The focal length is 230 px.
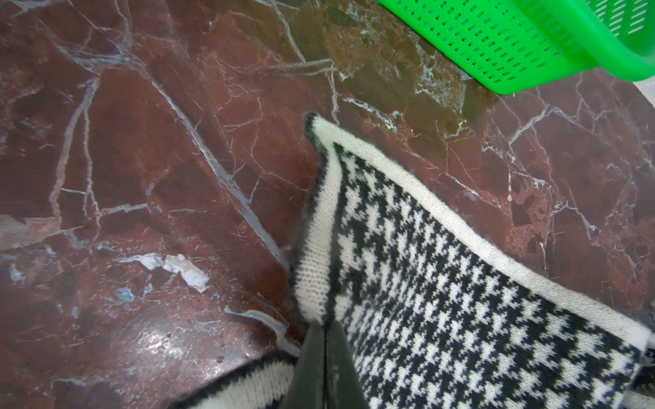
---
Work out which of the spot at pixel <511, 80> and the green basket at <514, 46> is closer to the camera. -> The green basket at <514, 46>
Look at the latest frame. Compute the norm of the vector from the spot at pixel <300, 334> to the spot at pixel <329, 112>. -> 17 cm
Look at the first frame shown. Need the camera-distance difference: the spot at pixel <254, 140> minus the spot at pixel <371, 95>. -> -3 cm
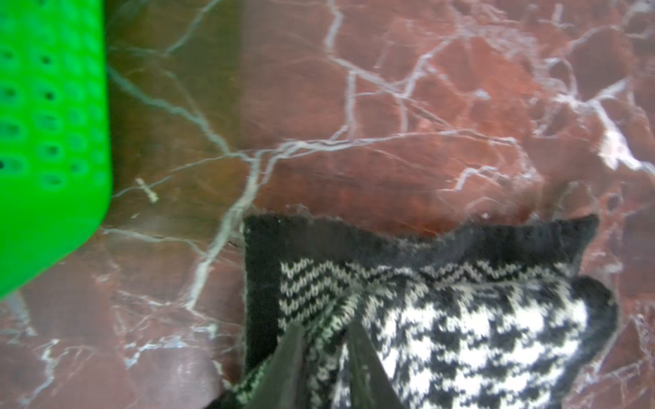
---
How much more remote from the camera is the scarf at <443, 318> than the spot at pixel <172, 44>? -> 2 cm
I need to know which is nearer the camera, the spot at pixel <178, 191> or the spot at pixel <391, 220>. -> The spot at pixel <178, 191>
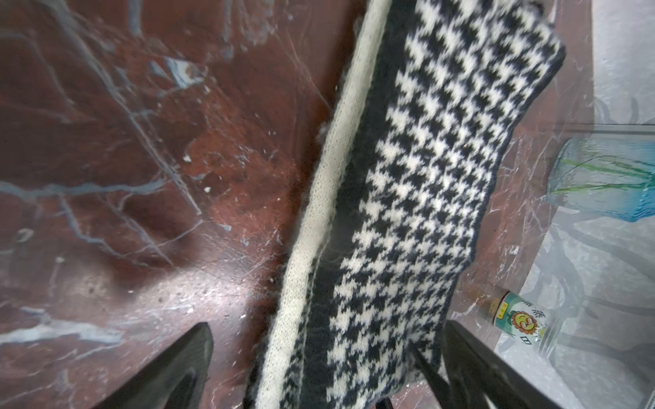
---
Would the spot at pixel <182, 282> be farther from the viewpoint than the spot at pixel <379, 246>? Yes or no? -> No
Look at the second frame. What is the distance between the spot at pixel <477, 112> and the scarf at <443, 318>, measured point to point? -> 11 cm
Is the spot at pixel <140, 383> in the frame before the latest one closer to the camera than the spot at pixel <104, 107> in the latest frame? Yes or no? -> No
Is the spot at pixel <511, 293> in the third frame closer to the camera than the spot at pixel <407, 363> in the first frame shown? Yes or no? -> No
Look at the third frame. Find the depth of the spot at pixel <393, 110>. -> 13 cm
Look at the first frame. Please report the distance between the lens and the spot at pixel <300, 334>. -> 17 cm
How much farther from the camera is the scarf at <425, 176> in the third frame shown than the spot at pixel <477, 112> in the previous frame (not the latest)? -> 3 cm
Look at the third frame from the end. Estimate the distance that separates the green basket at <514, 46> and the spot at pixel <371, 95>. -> 11 cm
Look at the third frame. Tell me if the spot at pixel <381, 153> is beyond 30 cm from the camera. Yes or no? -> No
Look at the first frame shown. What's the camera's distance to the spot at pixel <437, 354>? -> 19 cm
